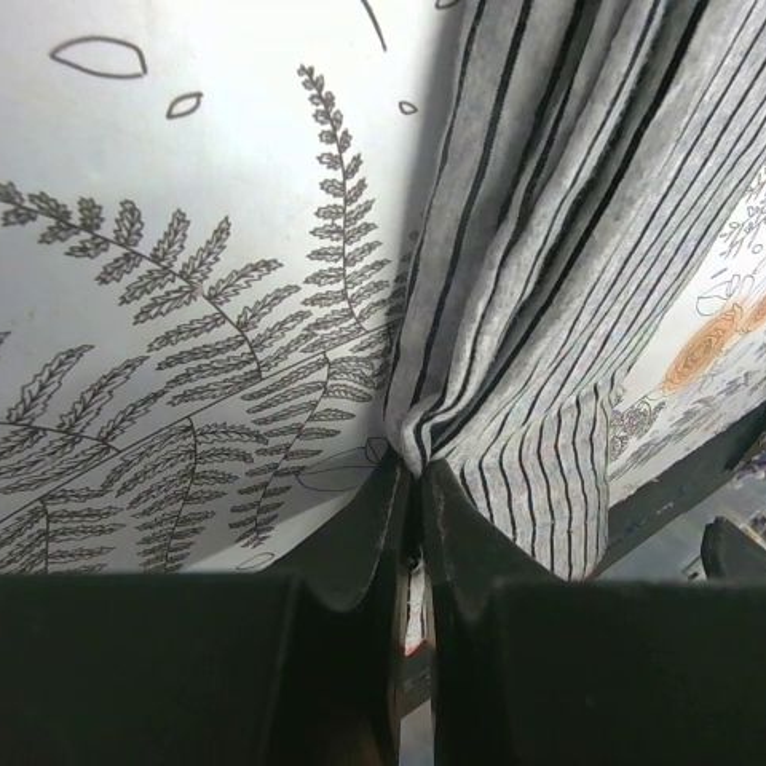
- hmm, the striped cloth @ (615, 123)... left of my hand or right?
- Right
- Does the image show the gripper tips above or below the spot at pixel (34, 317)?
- Below
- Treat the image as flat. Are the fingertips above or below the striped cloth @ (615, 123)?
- Below
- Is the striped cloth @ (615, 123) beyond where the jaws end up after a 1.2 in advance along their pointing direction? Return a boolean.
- False
